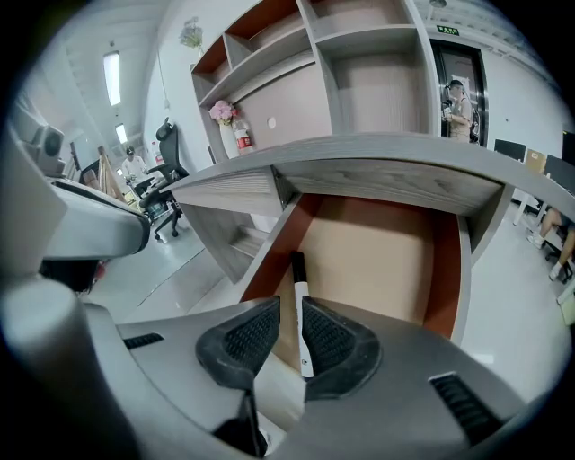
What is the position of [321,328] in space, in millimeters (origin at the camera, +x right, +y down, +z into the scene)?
(21, 65, 77)

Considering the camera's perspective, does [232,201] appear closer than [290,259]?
No

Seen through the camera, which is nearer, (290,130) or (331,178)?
(331,178)

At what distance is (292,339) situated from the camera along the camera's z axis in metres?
0.129

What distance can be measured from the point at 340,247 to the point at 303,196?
80 mm

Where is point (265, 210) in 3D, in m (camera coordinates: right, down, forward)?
(-0.034, -0.028, 0.183)

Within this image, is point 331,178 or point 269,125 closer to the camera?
point 331,178

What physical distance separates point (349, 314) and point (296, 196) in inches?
5.34

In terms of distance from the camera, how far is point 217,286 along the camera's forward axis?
90.3 cm

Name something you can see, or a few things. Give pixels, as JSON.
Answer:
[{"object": "marker", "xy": [299, 314]}, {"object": "drawer", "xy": [447, 288]}]

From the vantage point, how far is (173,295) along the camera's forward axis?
65.5 centimetres

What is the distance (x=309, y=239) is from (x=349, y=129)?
0.419 meters

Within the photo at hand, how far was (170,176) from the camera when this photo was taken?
94.0 centimetres

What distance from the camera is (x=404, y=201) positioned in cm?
9.6

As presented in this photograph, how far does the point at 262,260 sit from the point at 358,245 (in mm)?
116

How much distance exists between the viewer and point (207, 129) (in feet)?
1.760

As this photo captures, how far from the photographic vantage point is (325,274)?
0.155m

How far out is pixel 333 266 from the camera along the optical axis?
0.157 meters
